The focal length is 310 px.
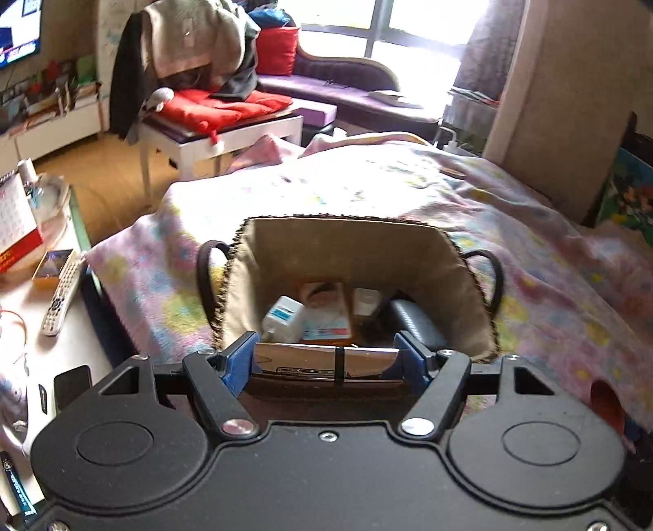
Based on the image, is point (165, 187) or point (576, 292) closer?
point (576, 292)

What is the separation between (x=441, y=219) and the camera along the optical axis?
0.544 m

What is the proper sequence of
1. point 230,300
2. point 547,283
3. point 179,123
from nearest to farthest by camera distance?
point 230,300
point 547,283
point 179,123

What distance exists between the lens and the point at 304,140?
3.732ft

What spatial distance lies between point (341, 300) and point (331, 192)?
33.4 centimetres

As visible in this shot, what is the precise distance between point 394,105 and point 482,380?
60.57 inches

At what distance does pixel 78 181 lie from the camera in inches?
48.02

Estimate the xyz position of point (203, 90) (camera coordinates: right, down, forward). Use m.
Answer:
(-0.458, -0.634, 0.895)

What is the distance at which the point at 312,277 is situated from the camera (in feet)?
1.163

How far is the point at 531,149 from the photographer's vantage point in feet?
2.428

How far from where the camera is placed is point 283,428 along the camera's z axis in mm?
61

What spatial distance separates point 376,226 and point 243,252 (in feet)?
0.479

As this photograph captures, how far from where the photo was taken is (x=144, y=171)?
0.994 m

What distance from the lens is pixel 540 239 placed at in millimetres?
556

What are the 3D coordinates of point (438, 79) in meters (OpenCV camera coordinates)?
(0.692, -1.199, 1.597)

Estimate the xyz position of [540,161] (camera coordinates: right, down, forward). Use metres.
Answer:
(0.653, -0.325, 0.736)

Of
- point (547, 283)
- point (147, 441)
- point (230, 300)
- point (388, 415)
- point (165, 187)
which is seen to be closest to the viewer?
point (147, 441)

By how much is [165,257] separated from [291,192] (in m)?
0.274

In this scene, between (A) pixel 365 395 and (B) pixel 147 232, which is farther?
(B) pixel 147 232

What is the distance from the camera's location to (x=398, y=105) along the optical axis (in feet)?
4.425

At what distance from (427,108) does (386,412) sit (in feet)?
5.043

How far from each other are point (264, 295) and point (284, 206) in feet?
0.829

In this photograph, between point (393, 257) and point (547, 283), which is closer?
point (393, 257)
